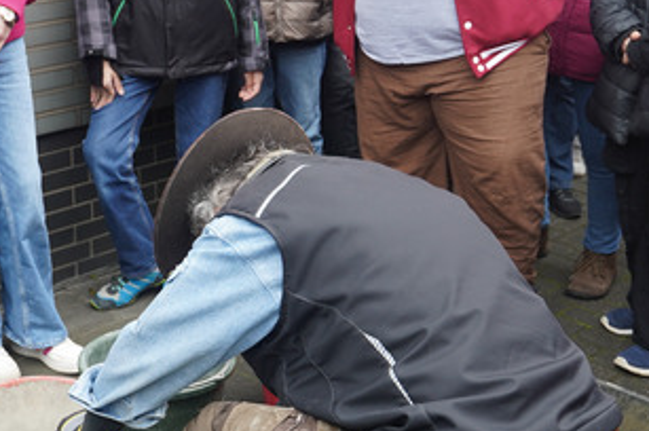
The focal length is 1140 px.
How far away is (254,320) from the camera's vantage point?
2622mm

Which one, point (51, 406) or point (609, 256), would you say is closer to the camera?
point (51, 406)

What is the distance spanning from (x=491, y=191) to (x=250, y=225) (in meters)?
2.05

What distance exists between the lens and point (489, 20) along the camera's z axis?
14.2ft

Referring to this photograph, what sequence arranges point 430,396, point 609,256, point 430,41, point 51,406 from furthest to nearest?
point 609,256, point 430,41, point 51,406, point 430,396

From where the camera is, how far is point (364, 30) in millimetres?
4548

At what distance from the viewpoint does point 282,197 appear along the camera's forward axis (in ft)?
8.72

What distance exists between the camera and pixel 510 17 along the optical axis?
432 centimetres

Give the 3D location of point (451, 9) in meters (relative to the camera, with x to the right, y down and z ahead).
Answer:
(0.45, -0.75, 4.33)

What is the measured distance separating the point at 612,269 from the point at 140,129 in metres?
2.32

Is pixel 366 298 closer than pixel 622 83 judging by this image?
Yes

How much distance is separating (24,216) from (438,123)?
65.5 inches

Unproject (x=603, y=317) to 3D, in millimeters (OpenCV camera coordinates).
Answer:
(1238, 465, 5284)

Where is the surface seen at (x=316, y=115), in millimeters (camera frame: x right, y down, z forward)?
(-47, -487, 5678)

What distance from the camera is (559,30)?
18.2ft

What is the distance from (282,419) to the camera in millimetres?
2775

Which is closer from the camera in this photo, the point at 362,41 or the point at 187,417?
the point at 187,417

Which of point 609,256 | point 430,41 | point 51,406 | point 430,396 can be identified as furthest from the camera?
point 609,256

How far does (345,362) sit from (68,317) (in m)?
2.68

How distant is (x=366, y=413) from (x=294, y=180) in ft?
1.86

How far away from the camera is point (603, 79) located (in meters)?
4.74

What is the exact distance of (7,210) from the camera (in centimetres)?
434

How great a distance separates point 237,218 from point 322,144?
11.0 ft
